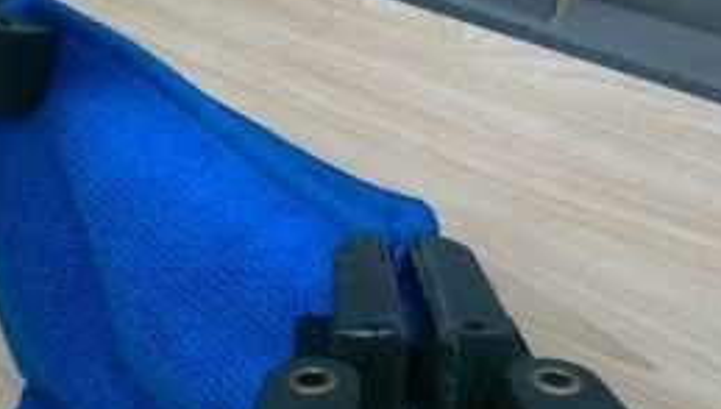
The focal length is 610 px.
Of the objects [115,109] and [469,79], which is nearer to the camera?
[115,109]

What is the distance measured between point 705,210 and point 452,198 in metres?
0.124

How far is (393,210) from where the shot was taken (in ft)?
0.374

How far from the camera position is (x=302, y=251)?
104 mm

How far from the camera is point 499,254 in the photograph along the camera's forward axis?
0.948 feet

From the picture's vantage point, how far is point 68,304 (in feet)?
0.486

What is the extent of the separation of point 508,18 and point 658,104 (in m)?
1.232

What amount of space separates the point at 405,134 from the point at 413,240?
0.821ft

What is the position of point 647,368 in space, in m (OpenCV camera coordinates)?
(0.117, 0.067, 0.245)

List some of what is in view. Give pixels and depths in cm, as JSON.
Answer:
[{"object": "hem", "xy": [405, 218], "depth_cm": 11.3}]

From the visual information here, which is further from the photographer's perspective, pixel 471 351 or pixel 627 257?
pixel 627 257

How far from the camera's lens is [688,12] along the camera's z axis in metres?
1.479

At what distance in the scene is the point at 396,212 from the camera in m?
0.113

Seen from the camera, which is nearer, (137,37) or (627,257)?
(627,257)

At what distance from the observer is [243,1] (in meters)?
0.460

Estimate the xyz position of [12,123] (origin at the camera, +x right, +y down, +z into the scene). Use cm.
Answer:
(-8.6, -2.0, 14.9)

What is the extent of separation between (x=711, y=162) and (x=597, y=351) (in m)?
0.141

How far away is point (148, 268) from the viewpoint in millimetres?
112
